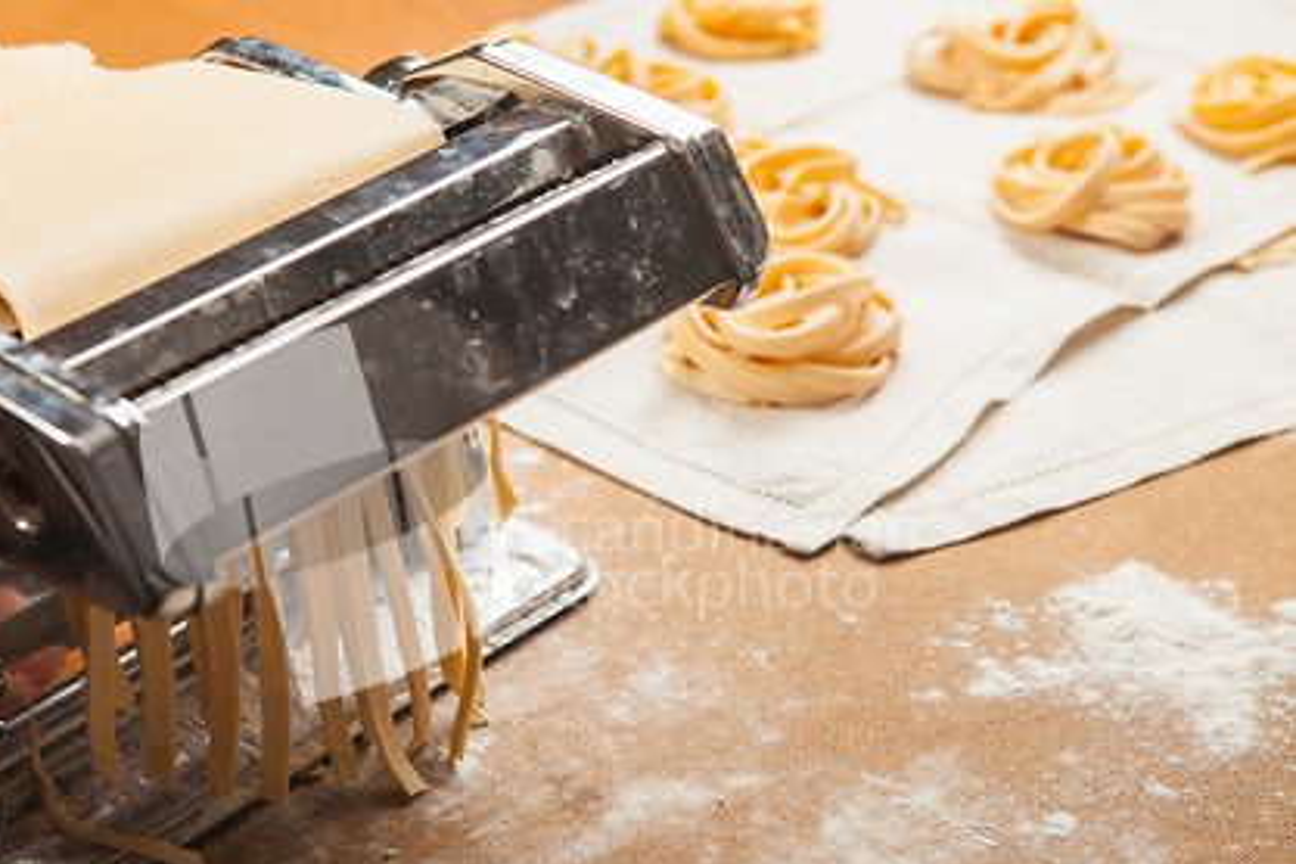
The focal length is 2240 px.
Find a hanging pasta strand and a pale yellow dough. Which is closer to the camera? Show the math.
Hanging pasta strand: pixel (365, 641), depth ≈ 52.9 cm
Pale yellow dough: pixel (787, 337), depth ≈ 68.2 cm
Depths: 52.9 < 68.2
Answer: hanging pasta strand
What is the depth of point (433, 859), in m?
0.530
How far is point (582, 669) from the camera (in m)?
0.590
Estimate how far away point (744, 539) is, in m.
0.643
